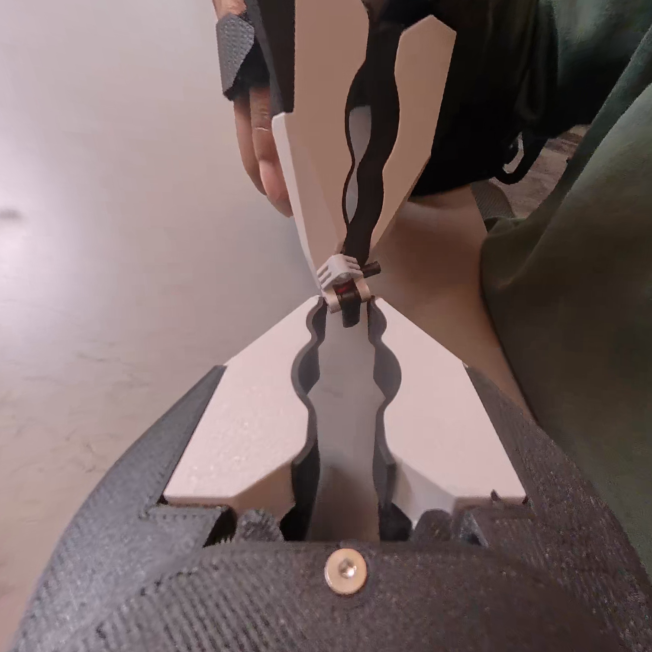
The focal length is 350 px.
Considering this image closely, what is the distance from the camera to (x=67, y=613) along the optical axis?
5.1 cm

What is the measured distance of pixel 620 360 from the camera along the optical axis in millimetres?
166

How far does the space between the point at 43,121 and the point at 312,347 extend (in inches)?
8.61

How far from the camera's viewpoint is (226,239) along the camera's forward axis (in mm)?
201

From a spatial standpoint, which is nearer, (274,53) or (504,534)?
(504,534)

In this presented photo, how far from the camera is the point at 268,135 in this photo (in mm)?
133

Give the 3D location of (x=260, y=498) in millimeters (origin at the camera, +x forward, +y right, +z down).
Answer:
(65, -12, 32)

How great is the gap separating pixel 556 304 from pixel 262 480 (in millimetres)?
196

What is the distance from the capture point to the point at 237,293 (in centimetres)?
18.6

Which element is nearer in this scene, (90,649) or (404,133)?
(90,649)

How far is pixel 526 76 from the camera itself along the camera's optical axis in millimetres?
277

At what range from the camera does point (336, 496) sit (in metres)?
0.15

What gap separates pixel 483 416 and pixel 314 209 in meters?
0.09

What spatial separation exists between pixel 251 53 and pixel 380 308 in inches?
3.68

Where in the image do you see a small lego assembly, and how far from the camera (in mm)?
[343, 281], 128 mm

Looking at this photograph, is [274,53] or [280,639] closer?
[280,639]

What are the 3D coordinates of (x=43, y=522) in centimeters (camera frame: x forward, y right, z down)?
(12.3, -9.4, 6.6)

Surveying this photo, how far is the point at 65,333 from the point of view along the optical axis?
0.15 m
